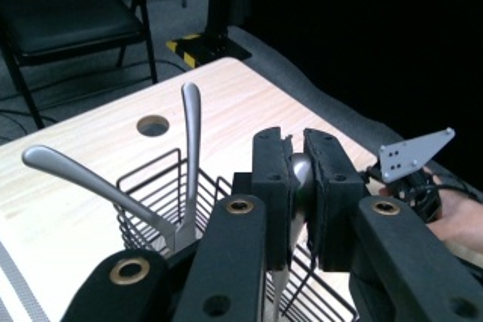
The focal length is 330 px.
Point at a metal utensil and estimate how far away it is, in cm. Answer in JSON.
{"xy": [43, 159], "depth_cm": 23.4}
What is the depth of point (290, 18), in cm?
152.7
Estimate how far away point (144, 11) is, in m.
1.140
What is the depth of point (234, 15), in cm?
169.3
